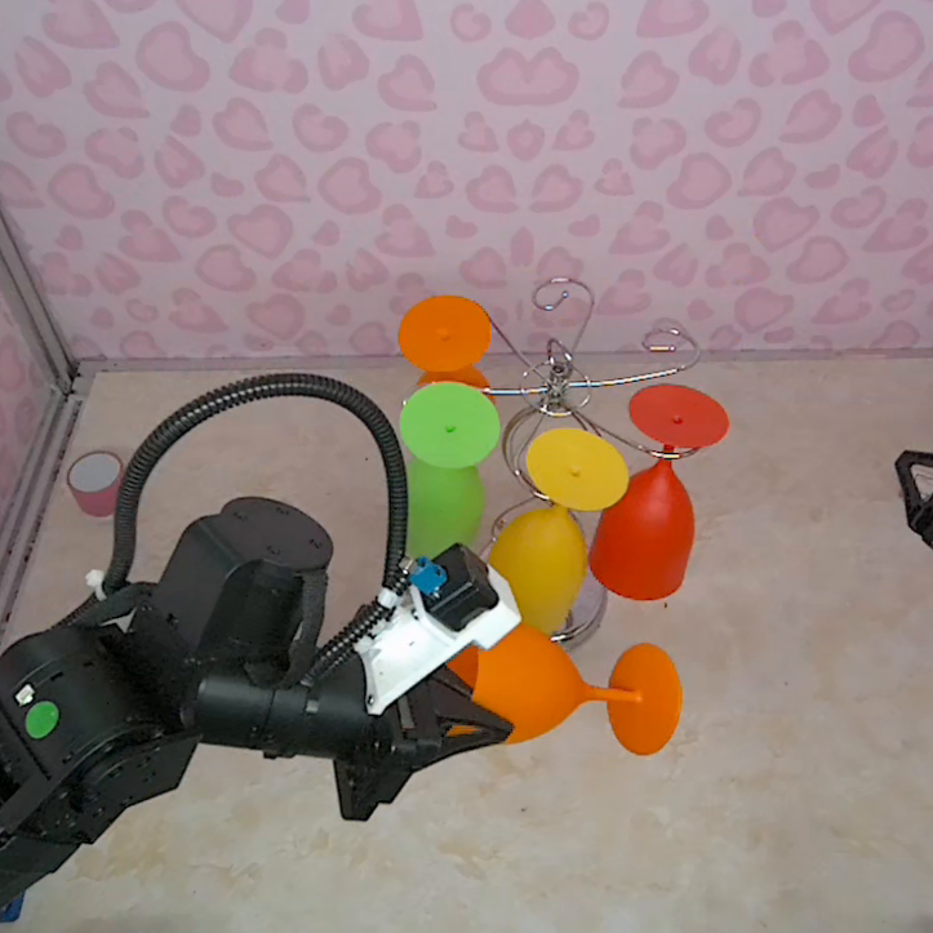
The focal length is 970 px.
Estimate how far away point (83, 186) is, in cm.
106.8
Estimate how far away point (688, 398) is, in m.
0.746
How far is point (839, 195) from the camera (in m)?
1.088
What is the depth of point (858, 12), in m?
0.930
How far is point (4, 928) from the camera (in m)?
0.815
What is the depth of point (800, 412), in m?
1.190
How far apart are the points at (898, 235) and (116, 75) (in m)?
0.881
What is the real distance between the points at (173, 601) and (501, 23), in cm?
71.5
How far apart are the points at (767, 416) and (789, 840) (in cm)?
51.2
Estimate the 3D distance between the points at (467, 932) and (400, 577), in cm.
48.4
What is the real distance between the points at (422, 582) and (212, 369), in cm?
84.3
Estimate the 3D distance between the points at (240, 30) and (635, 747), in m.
0.752
